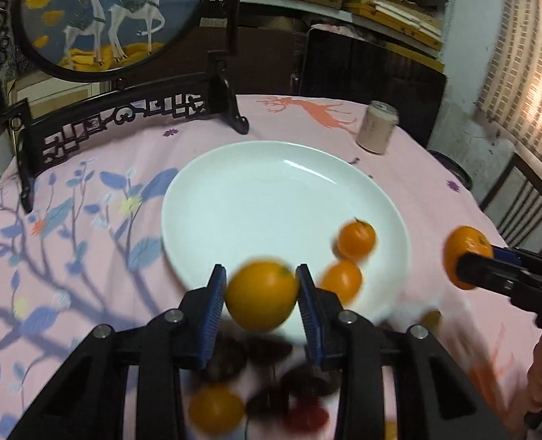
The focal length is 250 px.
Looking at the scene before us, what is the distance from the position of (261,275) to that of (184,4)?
39.5 cm

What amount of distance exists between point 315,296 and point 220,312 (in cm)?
4.2

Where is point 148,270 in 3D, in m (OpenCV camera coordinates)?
(-0.110, 0.047, 0.198)

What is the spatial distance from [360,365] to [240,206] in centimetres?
22.7

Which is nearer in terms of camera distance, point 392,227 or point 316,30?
point 392,227

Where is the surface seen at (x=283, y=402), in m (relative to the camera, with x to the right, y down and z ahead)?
(0.010, 0.122, 0.130)

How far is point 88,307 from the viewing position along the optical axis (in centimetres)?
16.0

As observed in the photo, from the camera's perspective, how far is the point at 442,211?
0.330m

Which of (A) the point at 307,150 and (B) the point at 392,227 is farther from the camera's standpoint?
(A) the point at 307,150

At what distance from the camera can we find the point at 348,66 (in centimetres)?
93.6

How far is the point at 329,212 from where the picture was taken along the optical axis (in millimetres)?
287

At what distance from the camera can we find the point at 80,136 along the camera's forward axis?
27.7 cm

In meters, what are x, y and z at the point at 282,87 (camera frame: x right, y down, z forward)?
(0.061, -0.628, 1.038)

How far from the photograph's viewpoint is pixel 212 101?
15.68 inches

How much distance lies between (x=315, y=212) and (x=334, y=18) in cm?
118.0

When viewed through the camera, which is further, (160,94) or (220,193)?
(160,94)

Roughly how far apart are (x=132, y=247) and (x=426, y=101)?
5.246 ft

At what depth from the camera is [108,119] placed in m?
0.295

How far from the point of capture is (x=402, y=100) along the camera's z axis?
110.7cm

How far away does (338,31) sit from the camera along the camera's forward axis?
0.896 m

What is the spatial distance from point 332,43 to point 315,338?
115.2cm

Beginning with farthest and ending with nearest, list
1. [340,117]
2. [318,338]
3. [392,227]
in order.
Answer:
[340,117], [392,227], [318,338]

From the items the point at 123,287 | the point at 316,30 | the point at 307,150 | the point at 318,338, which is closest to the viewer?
the point at 318,338
